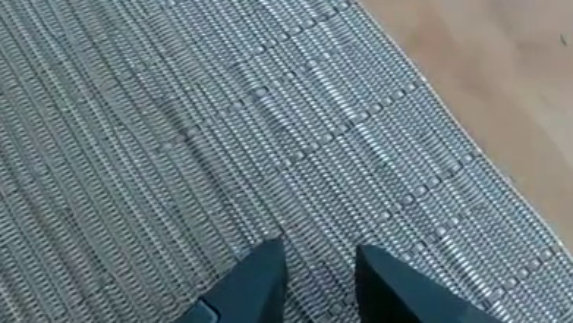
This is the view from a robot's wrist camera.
distance camera the surface at [299, 241]
Answer: 5 inches
What depth does the camera see the surface at [264, 153] at?
Answer: 5 inches
Any idea how far the surface at [264, 153] is from the surface at [299, 241]?
Answer: 1 inch
distance from camera to the surface at [166, 141]?
Answer: 5 inches
Which sits further from the lens, the surface at [37, 307] or the surface at [104, 44]?
Answer: The surface at [104, 44]
